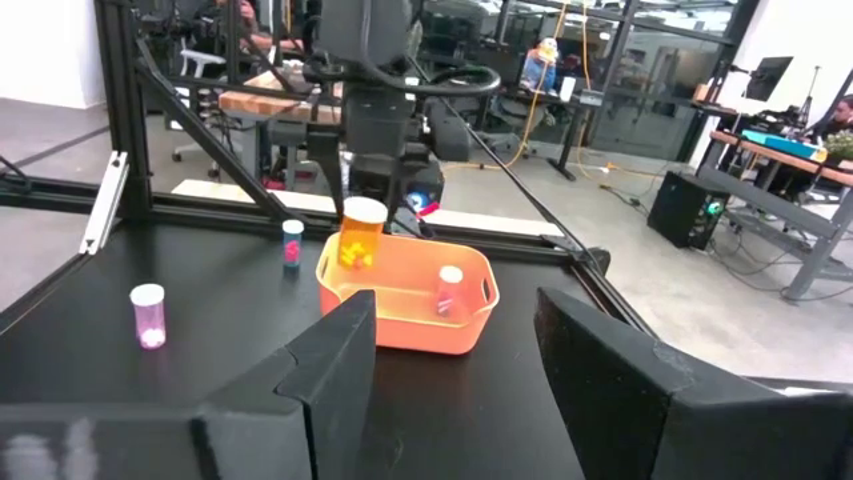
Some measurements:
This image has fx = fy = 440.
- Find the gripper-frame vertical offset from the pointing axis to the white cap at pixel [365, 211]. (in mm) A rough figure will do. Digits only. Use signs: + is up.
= -69
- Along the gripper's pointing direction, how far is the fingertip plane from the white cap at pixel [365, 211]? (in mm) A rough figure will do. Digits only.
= 306
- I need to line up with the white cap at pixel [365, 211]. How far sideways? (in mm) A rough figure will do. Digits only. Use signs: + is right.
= -68
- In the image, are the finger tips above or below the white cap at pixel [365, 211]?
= below
